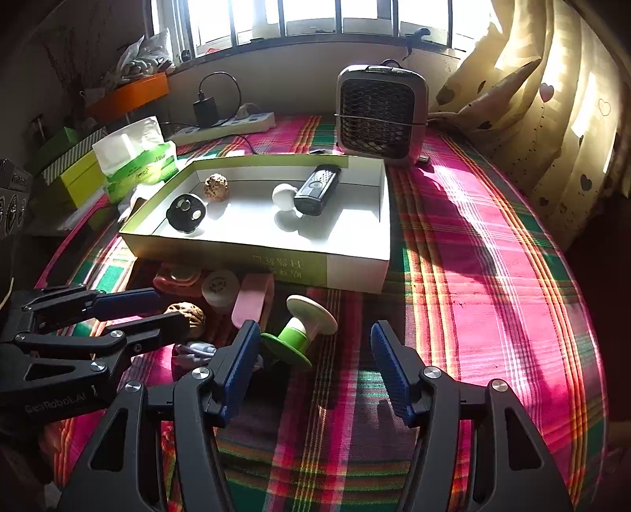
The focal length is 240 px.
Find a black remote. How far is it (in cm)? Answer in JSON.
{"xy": [310, 201], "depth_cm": 21.0}
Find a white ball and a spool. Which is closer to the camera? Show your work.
White ball: pixel (283, 194), depth ≈ 21.8 cm
Spool: pixel (310, 320), depth ≈ 12.6 cm
Comparison: 12.6 < 21.8
Closer to the camera: spool
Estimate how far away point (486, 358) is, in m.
0.122
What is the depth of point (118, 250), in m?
0.220
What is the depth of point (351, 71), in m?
0.222
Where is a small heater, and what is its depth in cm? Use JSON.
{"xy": [382, 102], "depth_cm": 22.9}
